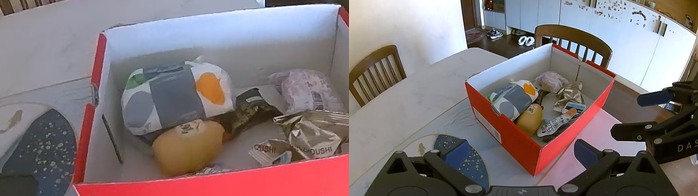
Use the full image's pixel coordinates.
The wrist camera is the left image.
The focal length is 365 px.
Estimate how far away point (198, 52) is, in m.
0.418
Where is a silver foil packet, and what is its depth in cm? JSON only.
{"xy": [320, 133], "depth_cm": 34.3}
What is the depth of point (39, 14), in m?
0.675
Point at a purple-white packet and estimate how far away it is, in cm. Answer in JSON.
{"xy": [308, 90], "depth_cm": 38.4}
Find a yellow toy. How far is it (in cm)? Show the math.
Position in the image: (188, 150)
Edge pixels: (155, 159), (223, 136)
Size in the image = √((223 - 155)² + (159 - 136)²) = 72 px
Actual size ≈ 7.1 cm
Distance = focal length × actual size / size in the image = 365 × 7.1 / 72 = 36.0 cm
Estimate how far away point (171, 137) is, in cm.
34.6
